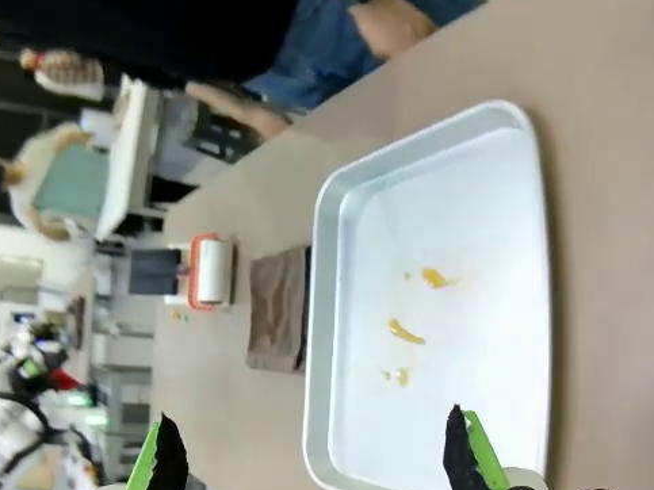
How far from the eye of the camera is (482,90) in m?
0.46

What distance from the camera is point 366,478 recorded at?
1.525ft

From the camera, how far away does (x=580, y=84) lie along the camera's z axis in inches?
14.02

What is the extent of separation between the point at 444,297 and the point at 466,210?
82 mm

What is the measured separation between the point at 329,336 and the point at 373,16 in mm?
420

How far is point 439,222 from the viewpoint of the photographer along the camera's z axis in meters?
0.47

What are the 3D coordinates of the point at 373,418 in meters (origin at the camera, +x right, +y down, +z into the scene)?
(0.049, 0.175, 0.479)

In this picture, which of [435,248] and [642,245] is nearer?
[642,245]

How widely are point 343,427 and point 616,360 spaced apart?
0.998 feet

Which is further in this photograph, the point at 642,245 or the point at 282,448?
the point at 282,448

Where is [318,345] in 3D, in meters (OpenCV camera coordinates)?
(-0.008, 0.111, 0.537)

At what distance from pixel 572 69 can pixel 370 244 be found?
0.28 meters

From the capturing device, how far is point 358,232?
563 mm

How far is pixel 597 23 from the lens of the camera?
0.34m

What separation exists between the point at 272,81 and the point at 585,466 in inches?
29.20

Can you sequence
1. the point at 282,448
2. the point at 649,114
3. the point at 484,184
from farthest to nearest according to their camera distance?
the point at 282,448 → the point at 484,184 → the point at 649,114

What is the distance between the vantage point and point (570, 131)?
1.195 feet

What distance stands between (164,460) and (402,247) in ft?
1.37

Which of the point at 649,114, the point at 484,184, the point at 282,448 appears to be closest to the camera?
the point at 649,114

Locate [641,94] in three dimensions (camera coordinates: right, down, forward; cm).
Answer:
(23.2, -11.4, 30.1)

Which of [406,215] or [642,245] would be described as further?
[406,215]

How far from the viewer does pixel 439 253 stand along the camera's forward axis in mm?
465

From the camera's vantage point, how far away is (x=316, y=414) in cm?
52.0
